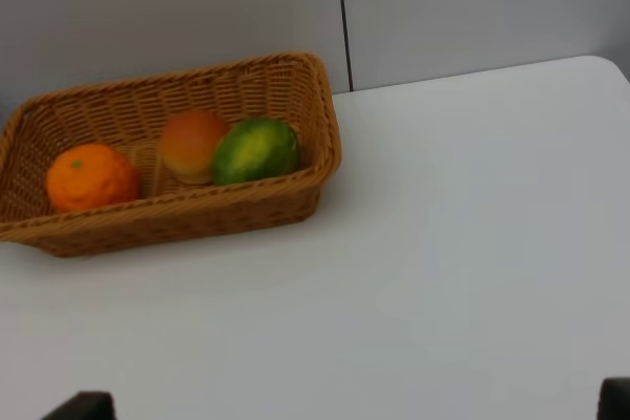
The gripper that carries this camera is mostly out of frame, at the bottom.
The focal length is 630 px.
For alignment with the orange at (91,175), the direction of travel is left.
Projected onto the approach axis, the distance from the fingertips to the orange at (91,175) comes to 394 mm.
